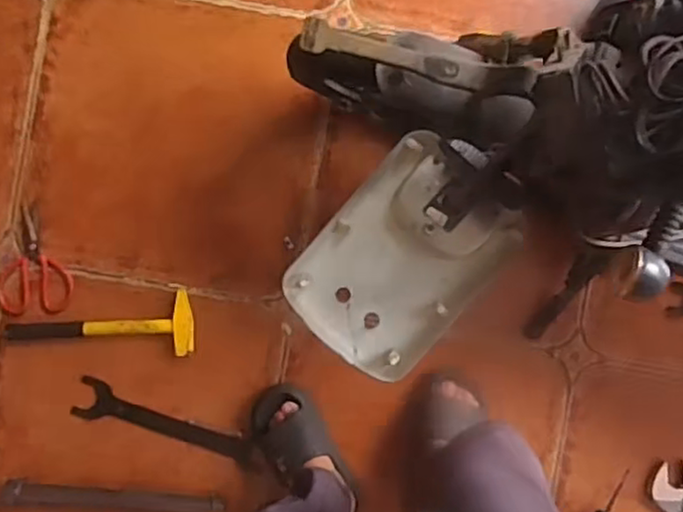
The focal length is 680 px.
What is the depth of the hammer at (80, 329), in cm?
116.9
